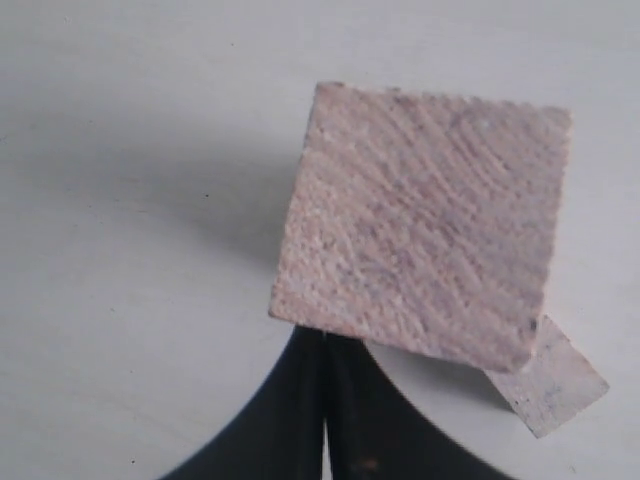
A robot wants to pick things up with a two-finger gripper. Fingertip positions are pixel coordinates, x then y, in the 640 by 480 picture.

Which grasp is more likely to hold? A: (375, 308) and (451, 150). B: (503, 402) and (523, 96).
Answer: B

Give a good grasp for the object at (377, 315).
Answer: [[281, 206], [582, 262]]

